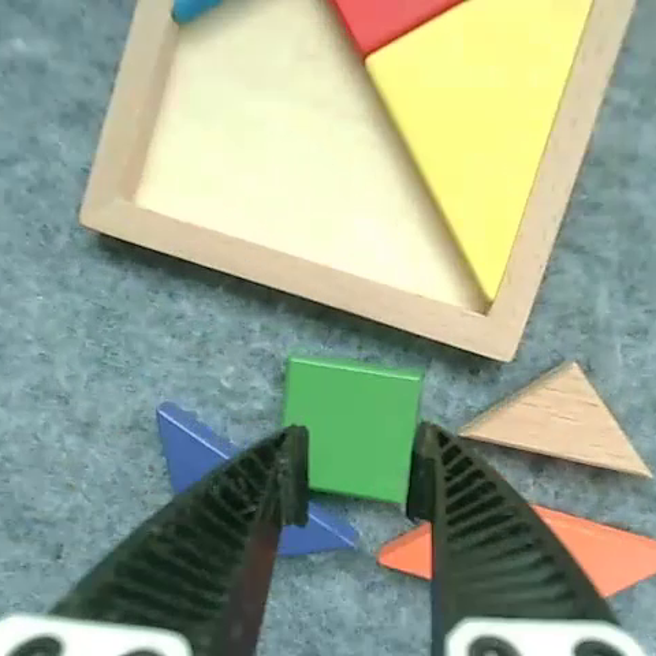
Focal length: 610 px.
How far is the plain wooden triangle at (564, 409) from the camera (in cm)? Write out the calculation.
True span ≈ 2.4 cm
Edge pixels: (553, 457), (575, 363)
Apparent span = √((575 - 553)² + (457 - 363)²) = 97 px
Distance = focal length × true span / apparent span = 610 × 2.4 / 97 = 15.1 cm
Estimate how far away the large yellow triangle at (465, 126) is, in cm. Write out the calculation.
True span ≈ 4.2 cm
Edge pixels: (382, 98), (542, 152)
Apparent span = √((542 - 382)² + (152 - 98)²) = 169 px
Distance = focal length × true span / apparent span = 610 × 4.2 / 169 = 15.2 cm
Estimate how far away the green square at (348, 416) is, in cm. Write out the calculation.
True span ≈ 3.4 cm
Edge pixels: (337, 493), (357, 362)
Apparent span = √((357 - 337)² + (493 - 362)²) = 133 px
Distance = focal length × true span / apparent span = 610 × 3.4 / 133 = 15.6 cm
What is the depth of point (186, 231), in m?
0.163
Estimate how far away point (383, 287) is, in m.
0.157
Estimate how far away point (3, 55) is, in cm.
17.5
